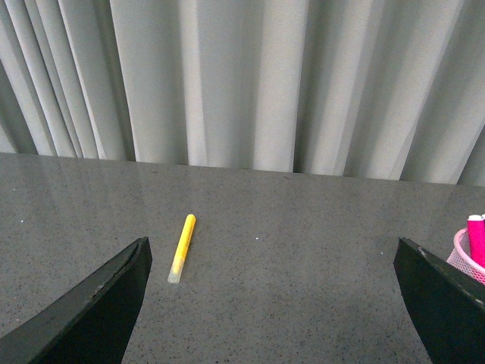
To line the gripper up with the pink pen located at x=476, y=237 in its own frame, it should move 27.0 cm right and 16.2 cm down.
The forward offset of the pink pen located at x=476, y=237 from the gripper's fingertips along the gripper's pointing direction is 20.1 cm.
